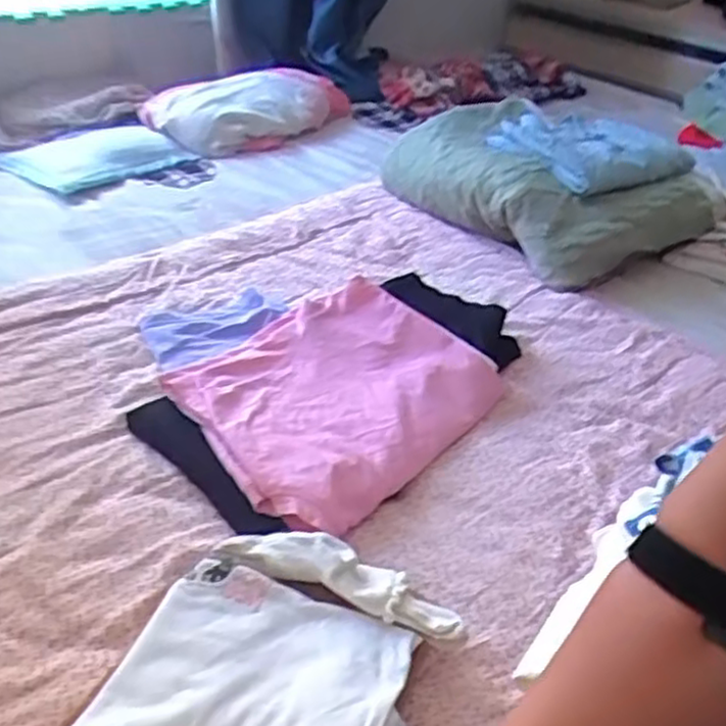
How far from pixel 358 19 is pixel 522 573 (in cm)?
166.5

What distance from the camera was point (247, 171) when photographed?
5.062ft

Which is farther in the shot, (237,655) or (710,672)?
(237,655)

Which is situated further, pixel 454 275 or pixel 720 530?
pixel 454 275

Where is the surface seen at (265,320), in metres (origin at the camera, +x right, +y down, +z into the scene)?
(-0.128, -0.057, 0.977)

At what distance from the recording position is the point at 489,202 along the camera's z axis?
1.197 meters

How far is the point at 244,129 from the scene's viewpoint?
166.0 centimetres

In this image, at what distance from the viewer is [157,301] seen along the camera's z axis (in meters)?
1.047

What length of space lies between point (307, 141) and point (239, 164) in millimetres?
214

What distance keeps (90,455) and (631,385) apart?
0.666 metres

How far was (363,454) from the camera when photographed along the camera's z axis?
30.03 inches

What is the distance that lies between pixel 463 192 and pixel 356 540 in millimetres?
737

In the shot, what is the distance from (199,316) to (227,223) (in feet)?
1.020

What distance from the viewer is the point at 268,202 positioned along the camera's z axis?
1.429 meters

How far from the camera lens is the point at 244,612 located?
1.951 feet

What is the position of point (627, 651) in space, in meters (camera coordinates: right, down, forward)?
(0.117, 0.128, 0.328)

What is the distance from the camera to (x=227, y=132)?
160.1 cm

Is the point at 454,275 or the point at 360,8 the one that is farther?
the point at 360,8

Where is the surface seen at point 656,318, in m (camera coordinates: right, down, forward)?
(0.442, -0.068, 1.119)

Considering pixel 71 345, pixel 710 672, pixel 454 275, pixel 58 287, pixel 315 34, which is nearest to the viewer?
pixel 710 672

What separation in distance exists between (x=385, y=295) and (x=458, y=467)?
28.1cm

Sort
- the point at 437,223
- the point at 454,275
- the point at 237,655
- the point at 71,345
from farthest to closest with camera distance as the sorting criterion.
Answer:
the point at 437,223 → the point at 454,275 → the point at 71,345 → the point at 237,655

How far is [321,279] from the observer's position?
1148 mm
